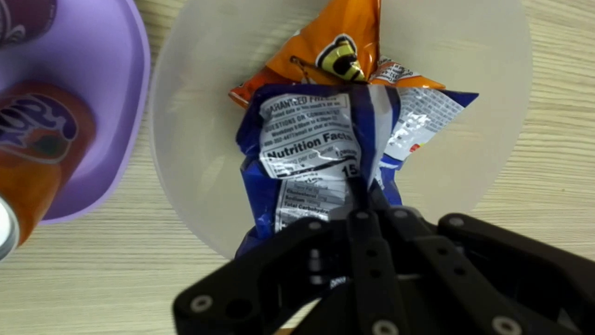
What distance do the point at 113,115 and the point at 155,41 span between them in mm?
57

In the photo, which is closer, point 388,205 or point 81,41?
point 388,205

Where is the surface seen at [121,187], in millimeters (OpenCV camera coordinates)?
(-135, 15, 257)

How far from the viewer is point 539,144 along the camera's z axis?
31.0 cm

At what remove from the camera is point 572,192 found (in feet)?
1.157

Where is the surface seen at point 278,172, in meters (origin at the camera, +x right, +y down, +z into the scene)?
(-0.010, 0.002, 0.154)

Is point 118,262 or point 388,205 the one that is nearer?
point 388,205

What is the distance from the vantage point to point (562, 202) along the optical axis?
35.7 cm

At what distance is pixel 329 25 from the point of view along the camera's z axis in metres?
0.184

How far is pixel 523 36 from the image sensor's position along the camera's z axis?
201 millimetres

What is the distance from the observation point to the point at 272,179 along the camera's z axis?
16.0 cm

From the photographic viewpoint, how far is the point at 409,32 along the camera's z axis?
0.230 metres

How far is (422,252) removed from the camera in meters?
0.098

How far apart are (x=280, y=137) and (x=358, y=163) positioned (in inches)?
1.45

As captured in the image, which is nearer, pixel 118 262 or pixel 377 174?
pixel 377 174

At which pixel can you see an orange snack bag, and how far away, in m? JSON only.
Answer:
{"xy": [326, 51], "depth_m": 0.183}

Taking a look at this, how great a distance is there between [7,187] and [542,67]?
0.349 metres

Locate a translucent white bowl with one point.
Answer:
(200, 153)

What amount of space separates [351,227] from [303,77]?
4.07 inches
